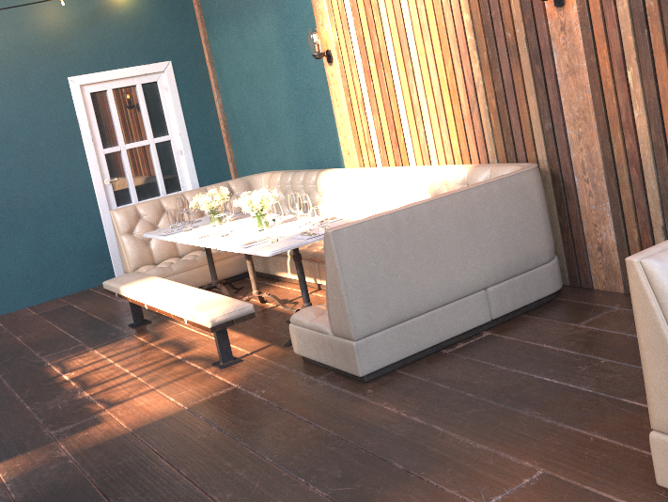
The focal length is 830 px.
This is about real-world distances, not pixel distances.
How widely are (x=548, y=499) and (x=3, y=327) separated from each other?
20.6ft

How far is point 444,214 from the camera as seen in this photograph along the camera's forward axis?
4.73 metres

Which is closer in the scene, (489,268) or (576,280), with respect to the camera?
(489,268)

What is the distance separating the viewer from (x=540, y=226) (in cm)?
511

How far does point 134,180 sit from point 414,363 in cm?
541

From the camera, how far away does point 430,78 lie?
6.08 m

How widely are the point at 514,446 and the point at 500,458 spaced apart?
109mm

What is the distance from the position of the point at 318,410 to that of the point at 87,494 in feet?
3.75

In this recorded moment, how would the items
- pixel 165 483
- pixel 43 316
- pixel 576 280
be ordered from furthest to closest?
pixel 43 316 → pixel 576 280 → pixel 165 483

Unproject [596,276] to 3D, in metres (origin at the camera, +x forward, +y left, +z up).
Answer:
(5.24, -1.67, -0.16)

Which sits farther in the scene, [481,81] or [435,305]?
[481,81]

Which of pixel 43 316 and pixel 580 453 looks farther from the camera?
pixel 43 316

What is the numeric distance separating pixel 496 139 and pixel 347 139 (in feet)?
6.47

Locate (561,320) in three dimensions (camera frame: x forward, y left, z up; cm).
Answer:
(485, -133, -40)

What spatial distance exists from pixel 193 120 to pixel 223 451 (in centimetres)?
595

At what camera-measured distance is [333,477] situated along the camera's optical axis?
141 inches

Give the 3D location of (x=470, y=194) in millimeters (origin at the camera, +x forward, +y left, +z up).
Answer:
(4818, -797, 332)

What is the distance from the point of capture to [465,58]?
5.67 metres

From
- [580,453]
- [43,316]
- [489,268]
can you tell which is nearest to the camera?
[580,453]

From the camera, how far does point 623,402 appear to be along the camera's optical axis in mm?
3645

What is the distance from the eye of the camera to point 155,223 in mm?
7961

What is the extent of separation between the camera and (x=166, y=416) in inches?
186

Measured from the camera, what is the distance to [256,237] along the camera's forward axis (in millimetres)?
5810
